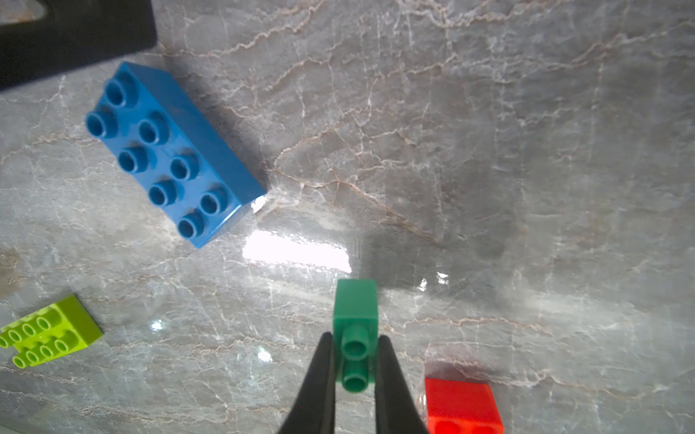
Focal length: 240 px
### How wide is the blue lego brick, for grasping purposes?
About 1.5 in

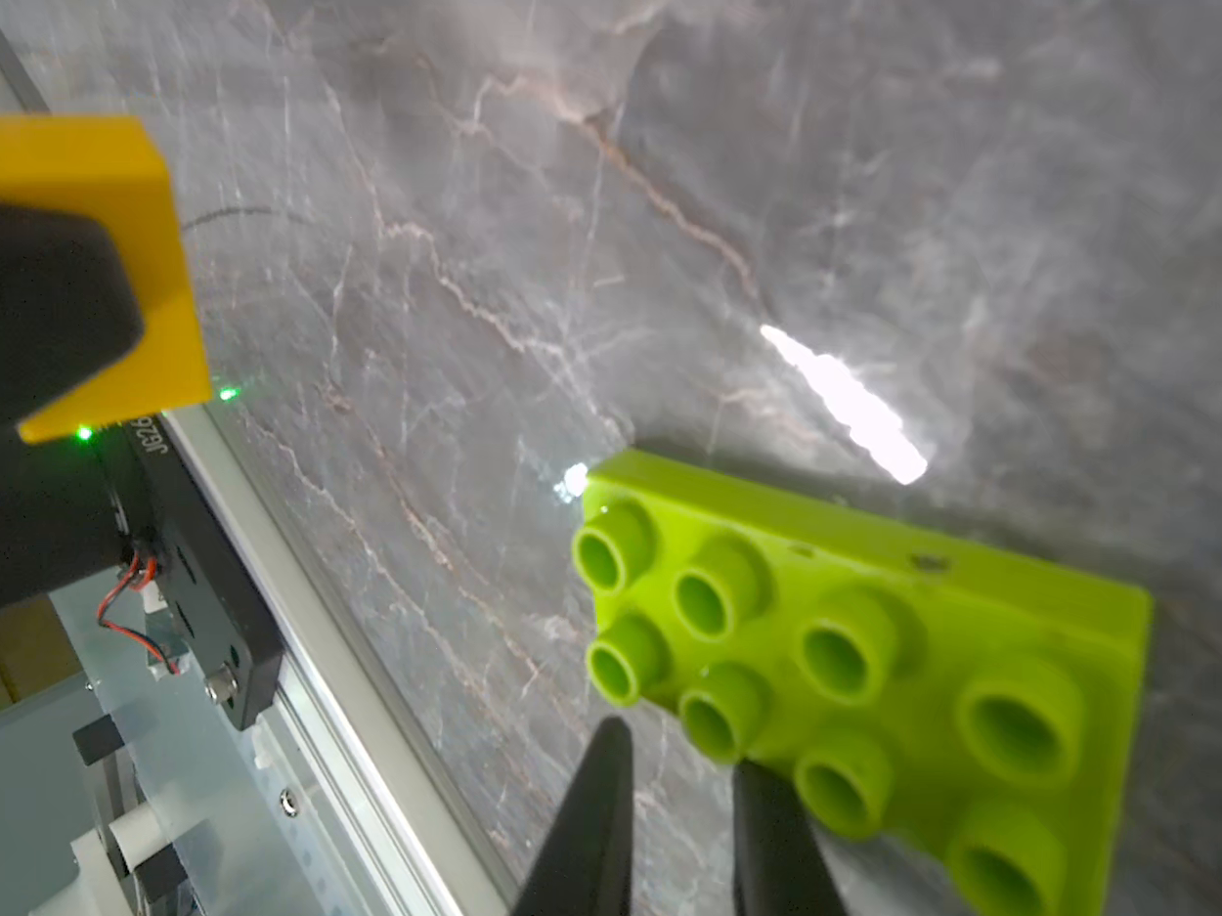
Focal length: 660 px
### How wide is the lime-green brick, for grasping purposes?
About 1.3 in

